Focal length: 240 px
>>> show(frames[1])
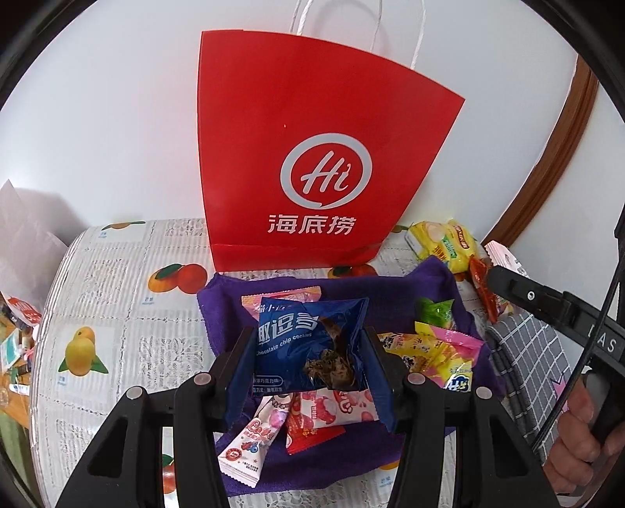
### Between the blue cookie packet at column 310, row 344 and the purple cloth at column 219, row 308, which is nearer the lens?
The blue cookie packet.

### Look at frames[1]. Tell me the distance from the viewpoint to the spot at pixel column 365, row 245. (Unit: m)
0.306 m.

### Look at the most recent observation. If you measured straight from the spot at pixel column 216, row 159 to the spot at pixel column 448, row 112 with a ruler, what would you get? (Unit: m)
0.213 m.

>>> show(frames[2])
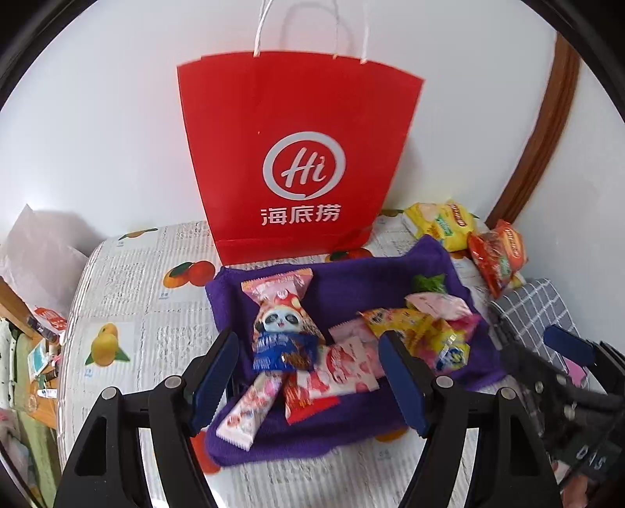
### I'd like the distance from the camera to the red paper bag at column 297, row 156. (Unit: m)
0.215 m.

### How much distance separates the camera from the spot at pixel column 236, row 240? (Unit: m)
0.300 m.

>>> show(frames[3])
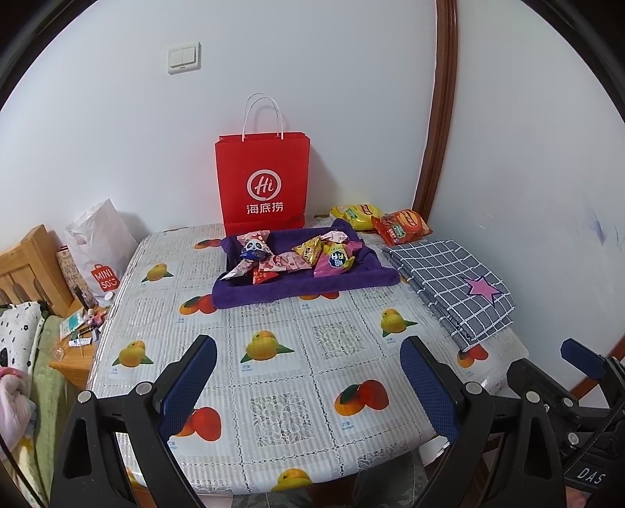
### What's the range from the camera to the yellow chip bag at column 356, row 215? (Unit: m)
0.698 m.

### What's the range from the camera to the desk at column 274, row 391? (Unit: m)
0.317 m.

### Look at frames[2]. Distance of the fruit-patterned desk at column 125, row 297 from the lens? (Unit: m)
0.280 m.

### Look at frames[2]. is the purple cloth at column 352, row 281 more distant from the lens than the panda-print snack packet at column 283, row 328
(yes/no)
Yes.

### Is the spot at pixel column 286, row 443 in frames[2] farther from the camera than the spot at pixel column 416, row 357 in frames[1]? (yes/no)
No.

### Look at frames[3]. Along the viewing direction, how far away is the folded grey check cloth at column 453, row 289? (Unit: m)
0.475 m.

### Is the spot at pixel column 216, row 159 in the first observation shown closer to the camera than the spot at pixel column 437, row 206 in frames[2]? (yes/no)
Yes.

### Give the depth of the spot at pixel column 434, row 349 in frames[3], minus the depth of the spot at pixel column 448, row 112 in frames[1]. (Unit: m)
0.224 m.

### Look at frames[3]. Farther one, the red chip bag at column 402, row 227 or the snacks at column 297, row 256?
The red chip bag.

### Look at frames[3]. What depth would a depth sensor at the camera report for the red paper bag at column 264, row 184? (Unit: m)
0.560 m.

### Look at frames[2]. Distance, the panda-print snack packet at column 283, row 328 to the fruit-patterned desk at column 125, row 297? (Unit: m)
0.251 m.

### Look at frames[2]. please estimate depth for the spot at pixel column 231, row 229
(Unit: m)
0.283 m.

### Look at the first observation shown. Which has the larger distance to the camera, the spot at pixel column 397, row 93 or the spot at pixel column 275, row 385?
The spot at pixel column 397, row 93.

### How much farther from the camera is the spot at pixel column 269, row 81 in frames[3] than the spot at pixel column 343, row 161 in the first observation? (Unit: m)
0.289 m.

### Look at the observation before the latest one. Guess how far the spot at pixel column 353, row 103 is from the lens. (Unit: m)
0.176 m.

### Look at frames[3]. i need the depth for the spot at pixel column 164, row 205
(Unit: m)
0.625 m.

